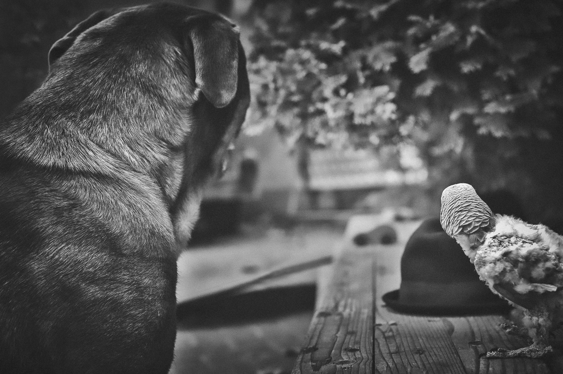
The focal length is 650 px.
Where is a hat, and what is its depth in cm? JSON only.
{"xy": [440, 278], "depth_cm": 97.4}
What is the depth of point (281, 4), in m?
1.333
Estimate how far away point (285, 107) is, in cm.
132.3
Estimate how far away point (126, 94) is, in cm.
90.8
